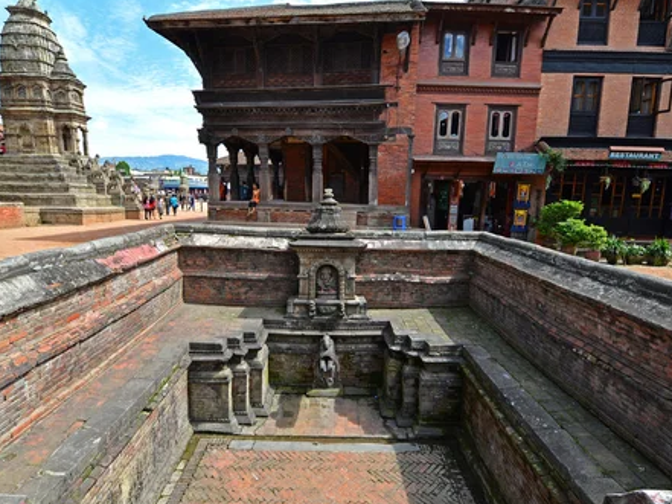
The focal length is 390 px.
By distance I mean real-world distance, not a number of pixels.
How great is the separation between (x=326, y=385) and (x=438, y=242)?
4261 mm

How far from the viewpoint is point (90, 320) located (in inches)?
222

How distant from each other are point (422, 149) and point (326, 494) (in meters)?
14.2

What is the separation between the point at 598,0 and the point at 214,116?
54.2ft

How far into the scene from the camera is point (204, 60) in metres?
16.2

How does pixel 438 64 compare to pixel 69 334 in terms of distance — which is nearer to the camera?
pixel 69 334

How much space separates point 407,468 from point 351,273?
3841 mm

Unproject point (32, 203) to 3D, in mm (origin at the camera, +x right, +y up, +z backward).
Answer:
(-15180, 2438, -19149)

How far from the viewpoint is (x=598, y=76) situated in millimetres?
16469

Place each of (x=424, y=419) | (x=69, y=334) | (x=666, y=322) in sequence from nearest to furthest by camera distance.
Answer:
(x=666, y=322) < (x=69, y=334) < (x=424, y=419)

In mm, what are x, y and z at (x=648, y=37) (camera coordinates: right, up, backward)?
(12854, 8853, -16333)

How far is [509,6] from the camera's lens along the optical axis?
15.3m

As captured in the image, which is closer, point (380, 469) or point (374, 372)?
point (380, 469)

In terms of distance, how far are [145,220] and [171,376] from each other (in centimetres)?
1799

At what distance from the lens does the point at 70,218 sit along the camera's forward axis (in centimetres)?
1811

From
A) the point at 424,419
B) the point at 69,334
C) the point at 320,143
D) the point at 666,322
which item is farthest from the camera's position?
the point at 320,143

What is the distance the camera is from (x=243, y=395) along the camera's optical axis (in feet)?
22.9

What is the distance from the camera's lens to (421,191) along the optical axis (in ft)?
57.9

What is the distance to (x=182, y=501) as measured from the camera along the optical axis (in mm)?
5298

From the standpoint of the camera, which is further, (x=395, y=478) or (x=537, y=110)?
(x=537, y=110)

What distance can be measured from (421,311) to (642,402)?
16.9ft

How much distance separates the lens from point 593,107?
16.7m

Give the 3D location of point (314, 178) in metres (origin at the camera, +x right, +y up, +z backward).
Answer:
(-0.91, 3.05, -16.20)
